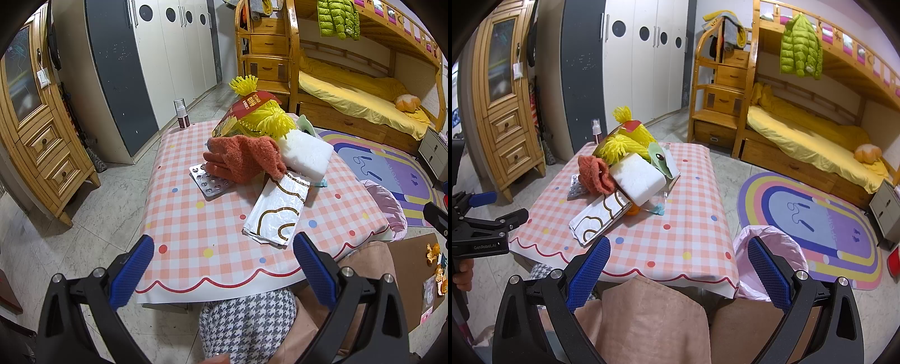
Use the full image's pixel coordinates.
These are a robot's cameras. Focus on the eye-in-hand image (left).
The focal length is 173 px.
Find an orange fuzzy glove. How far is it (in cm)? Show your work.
Position in the image: (243, 159)
Opposite edges: (242, 135), (247, 183)
Span in the image = sqrt((247 - 242)^2 + (183 - 135)^2) = 48 px
Actual span: about 8.4 cm
Depth = focal length * actual span / span in the image = 173 * 8.4 / 48 = 30.3 cm
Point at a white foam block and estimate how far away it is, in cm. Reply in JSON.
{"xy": [305, 156], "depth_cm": 25.2}
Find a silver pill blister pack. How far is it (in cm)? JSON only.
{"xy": [210, 182], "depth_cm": 32.8}
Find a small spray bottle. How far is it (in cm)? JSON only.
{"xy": [182, 115], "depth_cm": 47.2}
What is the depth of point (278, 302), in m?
0.178
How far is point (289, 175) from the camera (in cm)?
26.8
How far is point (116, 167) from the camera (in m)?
1.152
